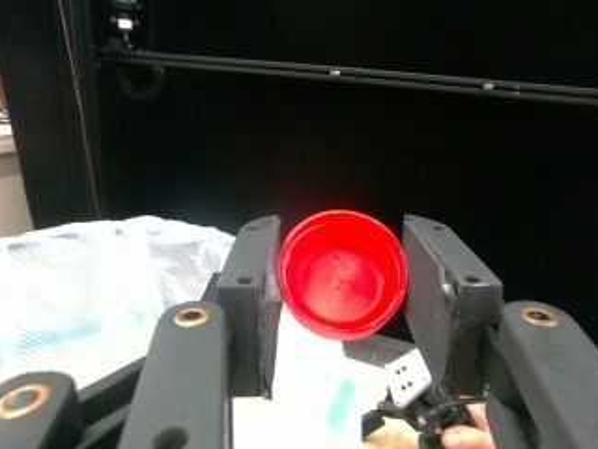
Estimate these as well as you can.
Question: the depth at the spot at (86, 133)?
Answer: 1.40 m

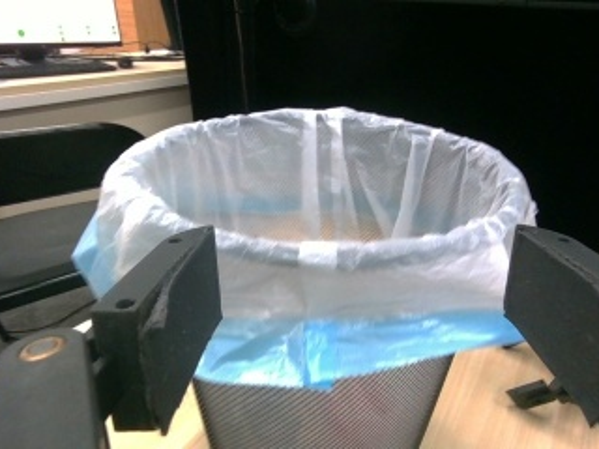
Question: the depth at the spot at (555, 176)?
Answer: 1.15 m

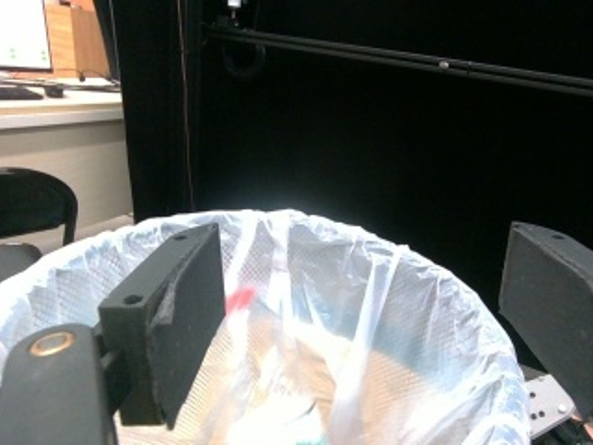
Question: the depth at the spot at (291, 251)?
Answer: 0.30 m

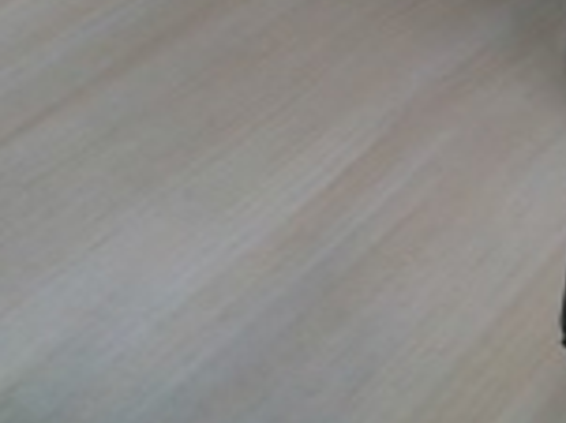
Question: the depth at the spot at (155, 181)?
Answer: 0.15 m

